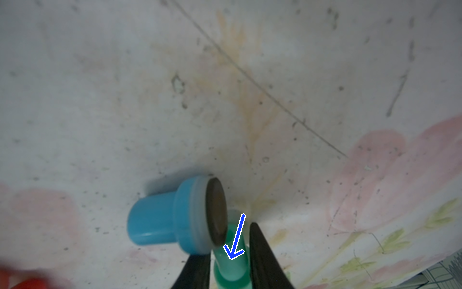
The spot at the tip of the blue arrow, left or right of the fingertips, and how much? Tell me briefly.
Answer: I'd say 1 mm to the right.
